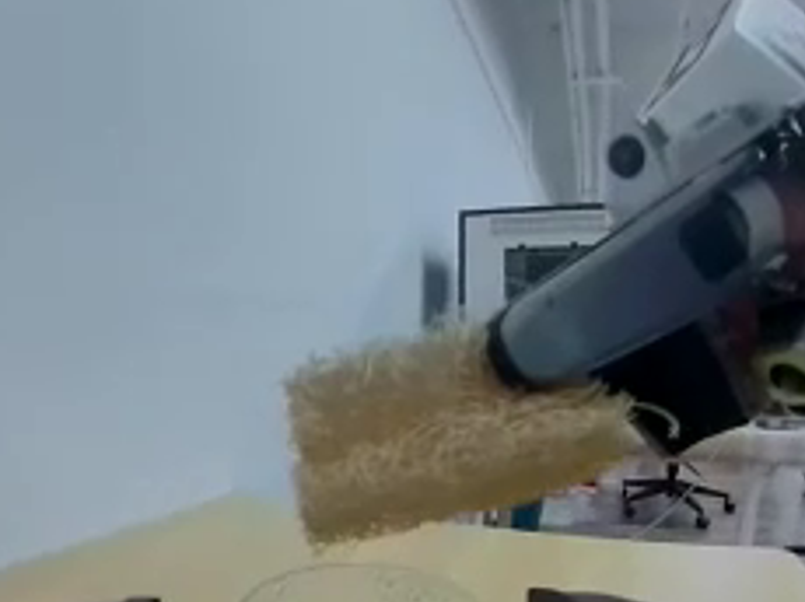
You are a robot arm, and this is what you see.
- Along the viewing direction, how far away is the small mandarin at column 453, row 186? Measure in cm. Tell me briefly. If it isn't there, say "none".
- none
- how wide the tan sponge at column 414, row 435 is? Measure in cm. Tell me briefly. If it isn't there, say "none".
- The width of the tan sponge at column 414, row 435 is 5.0 centimetres.
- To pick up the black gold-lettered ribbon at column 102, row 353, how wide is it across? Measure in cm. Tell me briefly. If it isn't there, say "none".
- none
